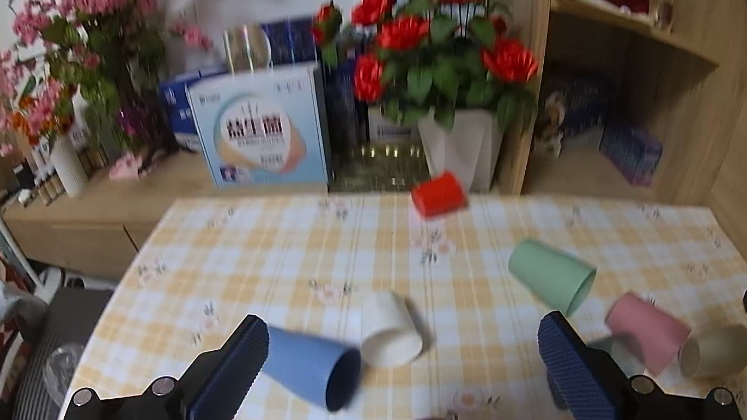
1. Getting the pink cup at (659, 335) to the white cup at (393, 342) means moving it which way on screen, right or left?
Left.
2. Is the 1.5 inches opening of the gripper wide enough for the white cup at (393, 342)? Yes or no?
No.
3. Does the pink cup at (659, 335) appear to the left or to the right of the blue cup at (320, 370) in the frame?
Right.
